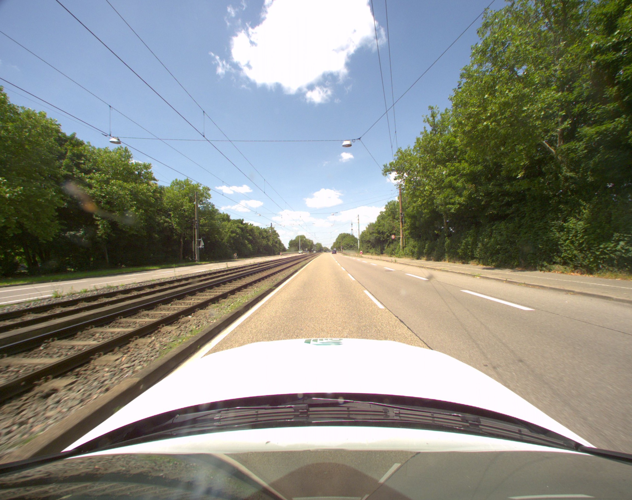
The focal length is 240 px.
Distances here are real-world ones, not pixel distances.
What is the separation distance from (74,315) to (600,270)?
19142 mm

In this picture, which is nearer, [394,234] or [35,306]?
[35,306]

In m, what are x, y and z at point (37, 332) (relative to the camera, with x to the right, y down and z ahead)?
(-5.41, 1.59, 4.53)

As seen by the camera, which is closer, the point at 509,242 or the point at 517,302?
the point at 517,302

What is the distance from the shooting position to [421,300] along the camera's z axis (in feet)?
23.1

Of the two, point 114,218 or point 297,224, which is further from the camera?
point 297,224

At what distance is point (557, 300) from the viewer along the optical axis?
23.0ft

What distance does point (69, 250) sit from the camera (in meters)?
26.9

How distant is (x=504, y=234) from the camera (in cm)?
1568

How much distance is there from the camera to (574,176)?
11867 millimetres

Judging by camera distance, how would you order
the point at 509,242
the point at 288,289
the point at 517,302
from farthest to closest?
the point at 509,242 > the point at 288,289 > the point at 517,302

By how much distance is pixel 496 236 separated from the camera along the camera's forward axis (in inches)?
655

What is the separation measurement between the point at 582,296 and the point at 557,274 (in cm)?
514

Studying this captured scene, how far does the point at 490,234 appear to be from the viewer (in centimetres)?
1762

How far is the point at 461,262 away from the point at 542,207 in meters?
8.43

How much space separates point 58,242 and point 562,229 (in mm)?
40637

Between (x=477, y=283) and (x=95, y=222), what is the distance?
41295 mm

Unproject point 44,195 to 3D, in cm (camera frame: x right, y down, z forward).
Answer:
(-2106, -400, 1805)

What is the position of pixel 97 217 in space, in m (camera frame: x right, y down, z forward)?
(-28.10, -3.85, 29.84)

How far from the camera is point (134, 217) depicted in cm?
2851

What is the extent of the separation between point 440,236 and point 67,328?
1070 inches

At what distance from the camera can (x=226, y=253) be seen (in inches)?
2175

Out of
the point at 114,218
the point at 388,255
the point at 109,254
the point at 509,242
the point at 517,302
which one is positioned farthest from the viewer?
the point at 388,255
